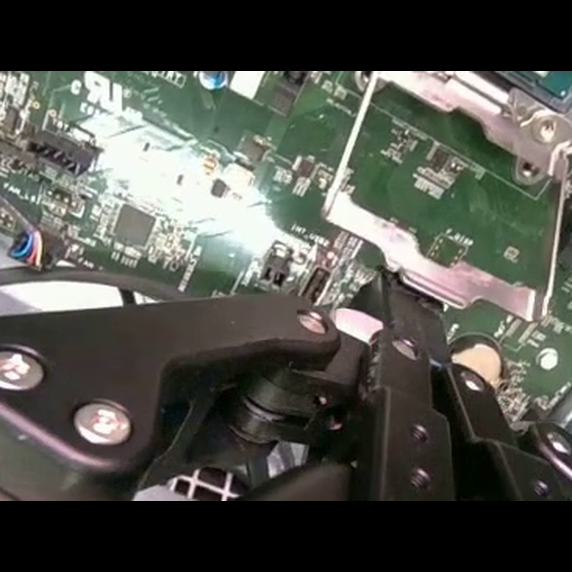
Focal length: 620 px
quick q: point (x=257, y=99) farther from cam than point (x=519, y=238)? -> No.
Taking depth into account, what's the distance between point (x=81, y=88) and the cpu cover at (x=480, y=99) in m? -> 0.113 metres.
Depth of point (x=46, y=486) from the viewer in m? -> 0.066 metres.
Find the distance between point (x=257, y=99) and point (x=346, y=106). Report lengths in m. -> 0.030 metres.
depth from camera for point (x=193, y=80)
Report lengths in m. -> 0.186 metres.
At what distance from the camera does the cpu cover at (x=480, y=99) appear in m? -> 0.175 metres.
